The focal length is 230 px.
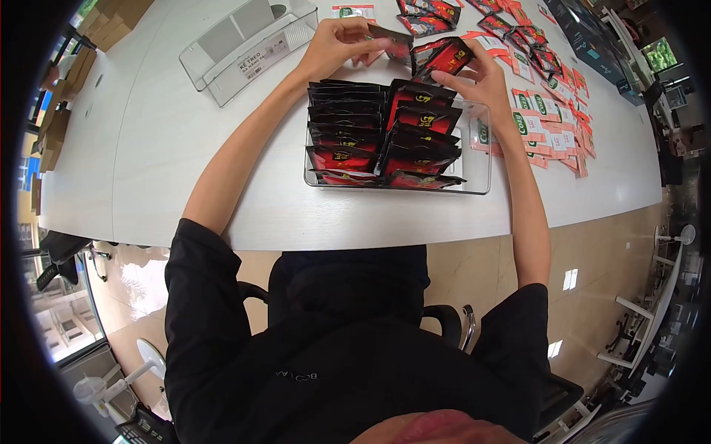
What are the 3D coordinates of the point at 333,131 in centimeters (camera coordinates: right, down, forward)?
(-3.2, -7.1, 20.8)

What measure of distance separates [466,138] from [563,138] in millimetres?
240

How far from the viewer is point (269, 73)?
293 mm

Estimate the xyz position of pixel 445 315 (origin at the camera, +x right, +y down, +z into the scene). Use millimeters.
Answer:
(203, 282, 515)

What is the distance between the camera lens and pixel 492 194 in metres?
0.304

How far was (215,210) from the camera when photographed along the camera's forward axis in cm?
23.3

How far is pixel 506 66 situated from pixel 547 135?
0.154 metres

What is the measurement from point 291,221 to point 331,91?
17.0 centimetres

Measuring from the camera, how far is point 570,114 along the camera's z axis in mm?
309

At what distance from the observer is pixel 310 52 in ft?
0.782

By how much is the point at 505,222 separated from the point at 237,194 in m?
0.394

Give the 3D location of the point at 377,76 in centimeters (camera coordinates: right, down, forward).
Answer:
(1.6, -19.4, 30.3)

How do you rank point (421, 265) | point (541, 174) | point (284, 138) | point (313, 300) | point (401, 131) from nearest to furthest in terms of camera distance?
point (401, 131) < point (284, 138) < point (541, 174) < point (313, 300) < point (421, 265)

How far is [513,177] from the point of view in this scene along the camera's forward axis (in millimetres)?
276

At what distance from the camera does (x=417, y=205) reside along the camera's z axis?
0.294 m

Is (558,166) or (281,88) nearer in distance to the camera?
(281,88)

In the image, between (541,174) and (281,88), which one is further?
(541,174)

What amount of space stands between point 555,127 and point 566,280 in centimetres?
146.8

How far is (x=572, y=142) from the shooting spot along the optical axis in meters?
0.303

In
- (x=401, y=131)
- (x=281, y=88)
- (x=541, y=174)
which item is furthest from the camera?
(x=541, y=174)

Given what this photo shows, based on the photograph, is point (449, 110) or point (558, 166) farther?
point (558, 166)

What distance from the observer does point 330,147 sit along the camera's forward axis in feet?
0.677

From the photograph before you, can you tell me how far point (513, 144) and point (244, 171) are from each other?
35.8 centimetres
